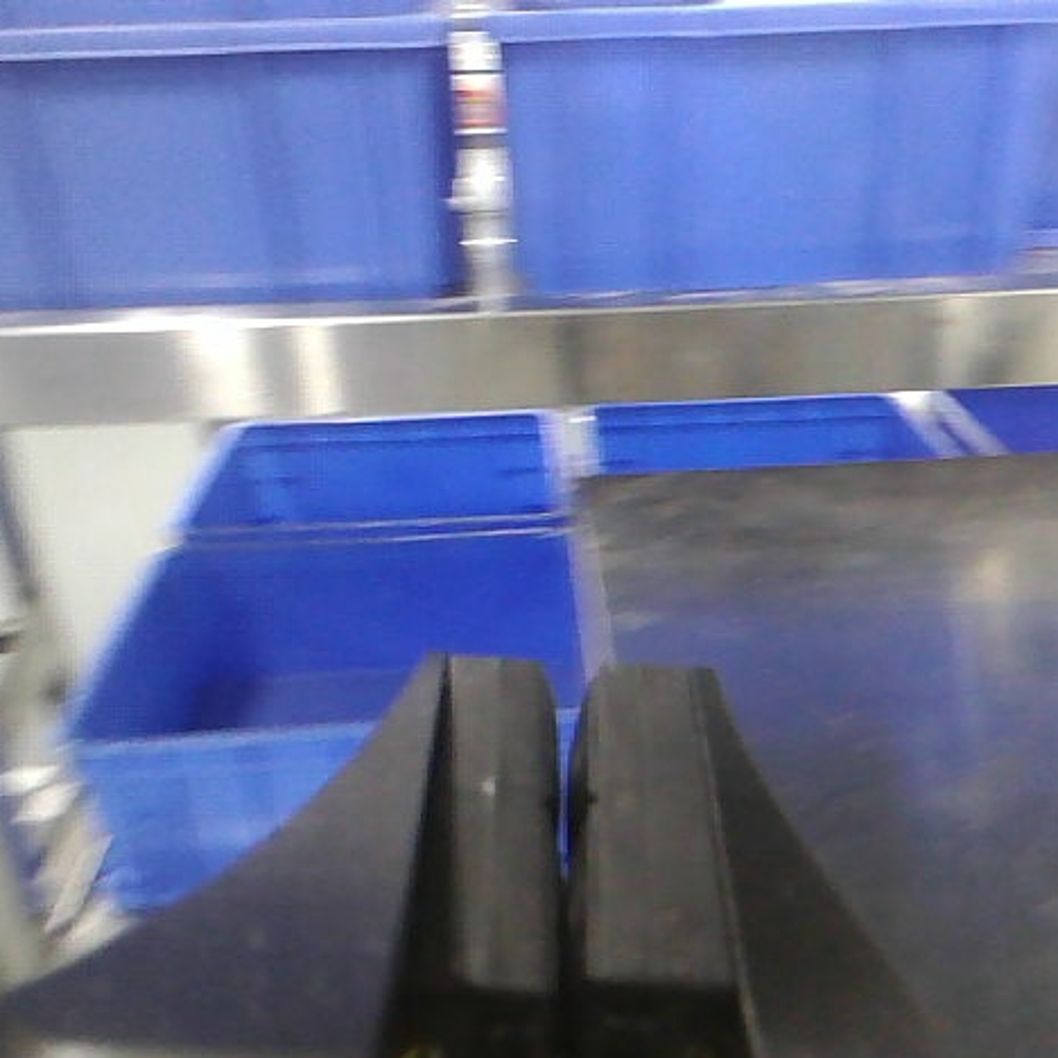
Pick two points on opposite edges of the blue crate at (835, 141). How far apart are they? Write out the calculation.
Actual span ≈ 31.6 cm
Opposite edges: (512, 153), (1038, 134)
Span in the image = √((1038 - 512)² + (153 - 134)²) = 526 px
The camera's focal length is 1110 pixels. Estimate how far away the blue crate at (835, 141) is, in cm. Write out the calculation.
Depth = focal length × actual span / span in the image = 1110 × 31.6 / 526 = 66.7 cm
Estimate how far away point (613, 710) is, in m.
0.107
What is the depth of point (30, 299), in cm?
68.5
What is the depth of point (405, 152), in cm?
66.0
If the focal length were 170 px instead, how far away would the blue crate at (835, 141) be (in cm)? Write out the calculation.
Depth = focal length × actual span / span in the image = 170 × 31.6 / 526 = 10.2 cm
